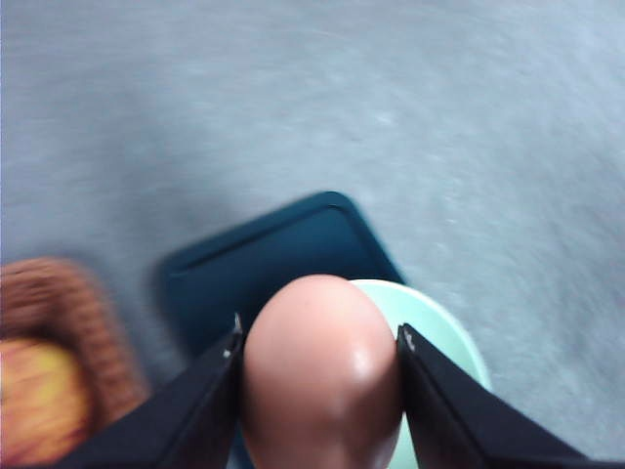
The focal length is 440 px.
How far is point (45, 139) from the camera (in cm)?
34.6
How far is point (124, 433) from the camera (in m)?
0.077
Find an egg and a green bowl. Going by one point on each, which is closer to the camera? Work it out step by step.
Egg: at (322, 390), depth ≈ 10.2 cm
Green bowl: at (402, 303), depth ≈ 28.7 cm
Compare the depths: 10.2 < 28.7
Closer to the camera: egg
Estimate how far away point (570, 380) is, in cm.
34.6
